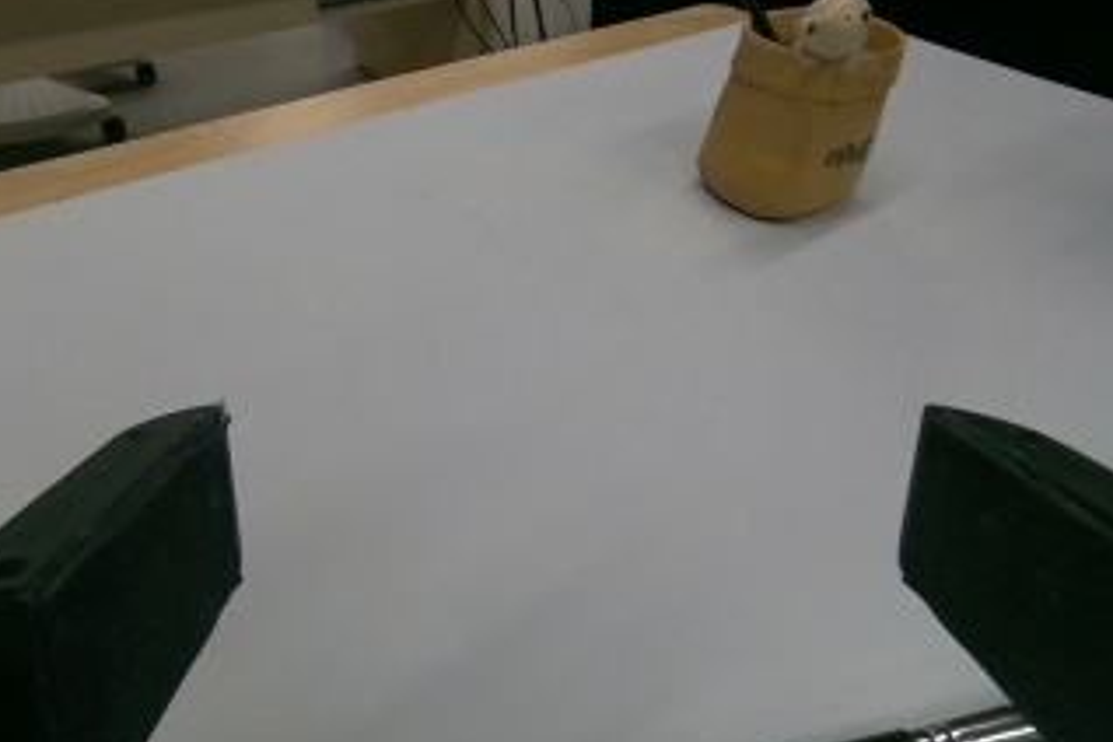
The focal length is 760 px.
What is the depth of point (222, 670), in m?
0.20
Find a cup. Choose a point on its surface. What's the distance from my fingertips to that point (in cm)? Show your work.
Where the fingertips would meet: pixel (555, 444), depth ≈ 11.4 cm
Cup: pixel (796, 120), depth ≈ 33.8 cm
Forward = object depth - fingertip depth = 33.8 - 11.4 = 22.4 cm
Right of the fingertips ≈ 12.7 cm
Down from the fingertips ≈ -13.0 cm
Distance = √(forward² + right² + down²) = √(22.4² + 12.7² + (-13.0)²) = 28.8 cm
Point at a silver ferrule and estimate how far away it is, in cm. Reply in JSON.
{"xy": [978, 736], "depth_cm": 18.0}
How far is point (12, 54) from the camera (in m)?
1.21
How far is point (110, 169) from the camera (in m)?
0.43
